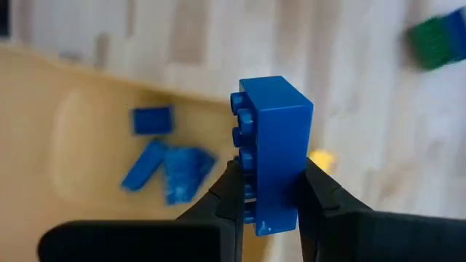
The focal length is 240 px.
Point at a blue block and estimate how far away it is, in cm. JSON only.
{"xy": [272, 109], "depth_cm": 7.5}
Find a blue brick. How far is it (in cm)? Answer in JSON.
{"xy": [153, 123], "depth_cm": 27.6}
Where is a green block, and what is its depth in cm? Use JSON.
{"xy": [427, 33], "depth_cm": 31.0}
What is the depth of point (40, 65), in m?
0.265
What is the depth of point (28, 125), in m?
0.266
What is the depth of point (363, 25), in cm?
31.7
